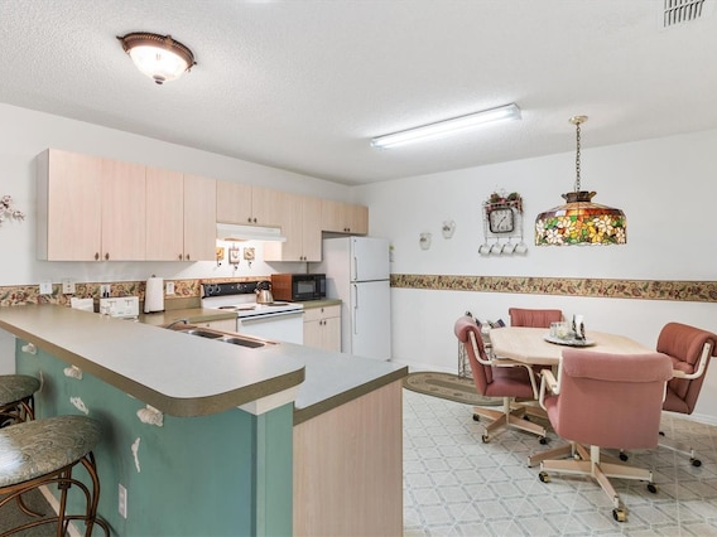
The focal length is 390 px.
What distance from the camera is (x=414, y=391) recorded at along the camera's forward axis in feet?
13.7

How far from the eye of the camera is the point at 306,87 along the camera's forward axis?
2576mm

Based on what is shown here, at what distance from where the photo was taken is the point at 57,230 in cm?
288

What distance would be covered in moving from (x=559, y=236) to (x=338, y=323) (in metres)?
2.89

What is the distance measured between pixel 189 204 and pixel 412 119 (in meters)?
2.15

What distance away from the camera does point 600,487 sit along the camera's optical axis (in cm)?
238

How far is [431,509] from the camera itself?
87.4 inches

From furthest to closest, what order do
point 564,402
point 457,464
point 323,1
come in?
point 457,464
point 564,402
point 323,1

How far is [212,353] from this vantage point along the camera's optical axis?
1.37m

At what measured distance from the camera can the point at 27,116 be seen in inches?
118

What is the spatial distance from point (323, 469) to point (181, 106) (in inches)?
107

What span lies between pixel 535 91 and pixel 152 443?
2.93 m

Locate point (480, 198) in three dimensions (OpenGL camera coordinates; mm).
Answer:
(1461, 839, -4639)

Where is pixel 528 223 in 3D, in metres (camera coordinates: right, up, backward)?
(1.89, 0.50, -4.30)

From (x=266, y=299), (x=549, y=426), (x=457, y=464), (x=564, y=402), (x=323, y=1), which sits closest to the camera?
(x=323, y=1)

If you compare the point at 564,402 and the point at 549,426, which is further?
the point at 549,426

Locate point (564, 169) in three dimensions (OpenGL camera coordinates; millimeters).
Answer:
(2173, 1042, -4058)

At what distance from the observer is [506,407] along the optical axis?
10.4ft

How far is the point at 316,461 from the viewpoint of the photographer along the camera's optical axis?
1277 millimetres

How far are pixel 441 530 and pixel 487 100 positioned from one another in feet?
8.89

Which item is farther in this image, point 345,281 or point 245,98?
point 345,281

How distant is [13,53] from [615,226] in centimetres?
371
